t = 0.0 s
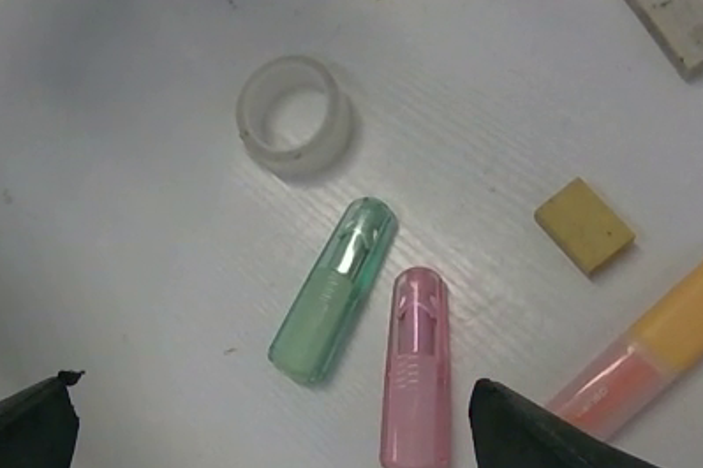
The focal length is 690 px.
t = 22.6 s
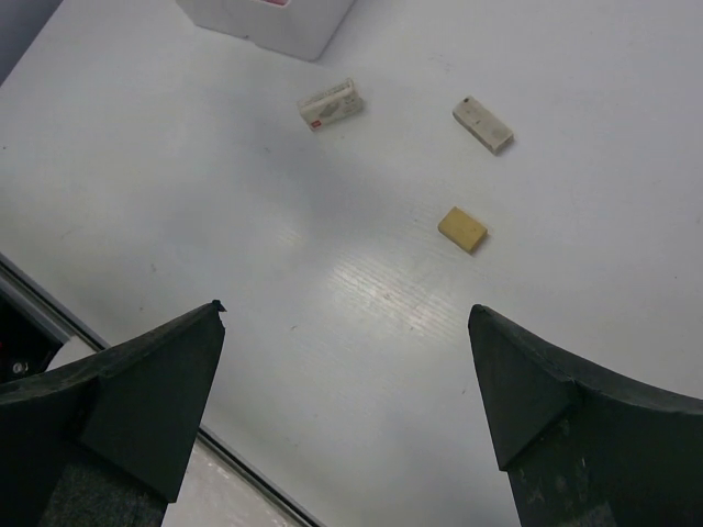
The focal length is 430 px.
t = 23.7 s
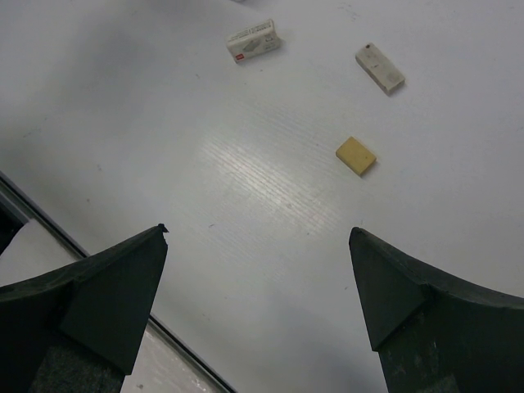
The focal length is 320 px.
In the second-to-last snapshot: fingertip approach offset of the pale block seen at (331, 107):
0.273 m.
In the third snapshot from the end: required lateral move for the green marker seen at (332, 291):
Right.
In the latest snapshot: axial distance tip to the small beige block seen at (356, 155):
0.140 m.
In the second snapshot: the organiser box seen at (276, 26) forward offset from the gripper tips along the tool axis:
0.349 m.
